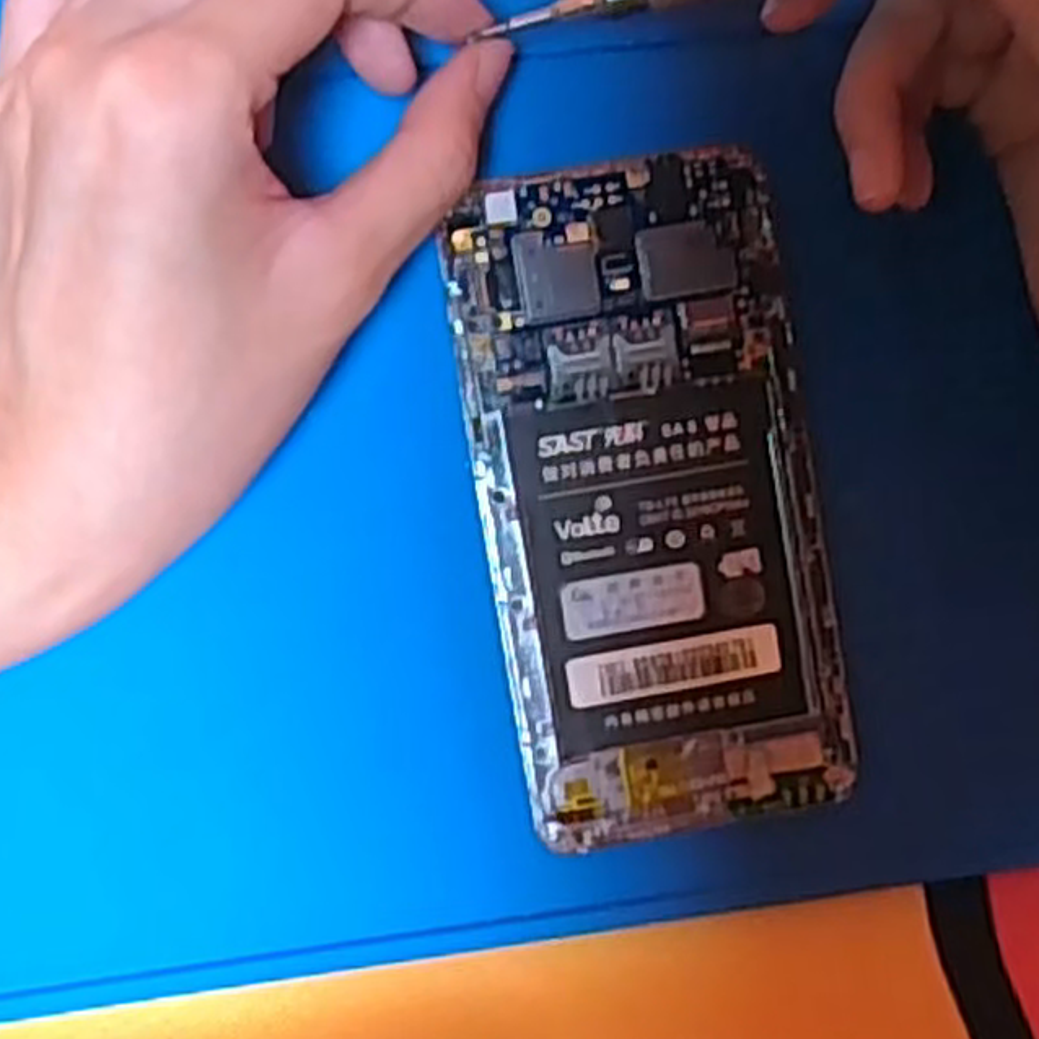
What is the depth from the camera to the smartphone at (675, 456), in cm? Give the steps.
Edges: (594, 166), (701, 827)
Actual span across the line of sight ≈ 14.2 cm
Span in the image = √((701 − 594)² + (827 − 166)²) = 670 px
Focal length ≈ 1210 px
Depth = focal length × actual span / span in the image = 1210 × 14.2 / 670 = 25.6 cm
